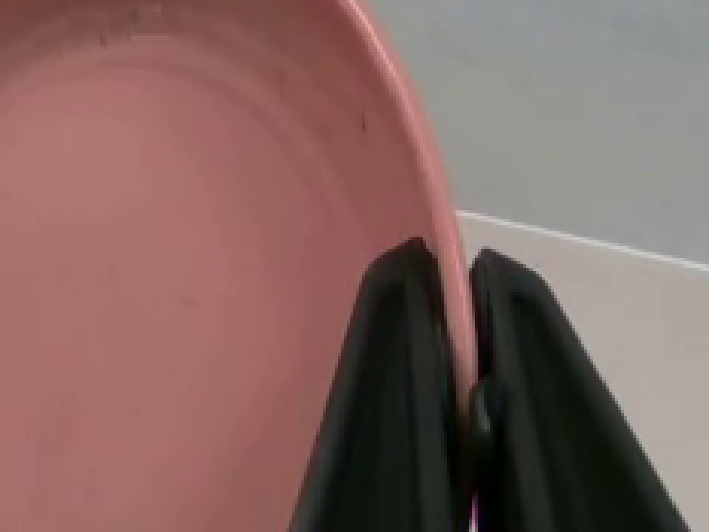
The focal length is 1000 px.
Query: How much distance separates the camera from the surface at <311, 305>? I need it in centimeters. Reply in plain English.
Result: Looking through the camera, the surface at <311, 305> is about 14.5 centimeters away.
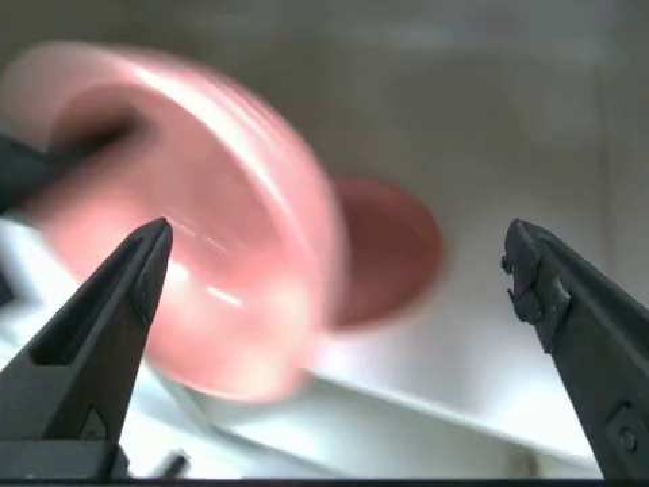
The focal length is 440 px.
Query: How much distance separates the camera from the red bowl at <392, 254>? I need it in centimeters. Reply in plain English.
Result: Looking through the camera, the red bowl at <392, 254> is about 36.4 centimeters away.
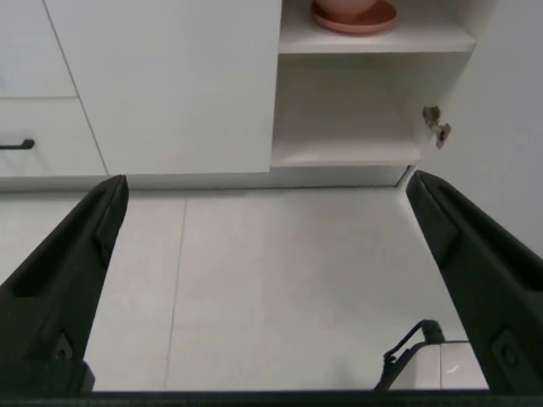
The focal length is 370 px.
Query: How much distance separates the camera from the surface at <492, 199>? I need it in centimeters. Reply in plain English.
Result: Looking through the camera, the surface at <492, 199> is about 72.8 centimeters away.
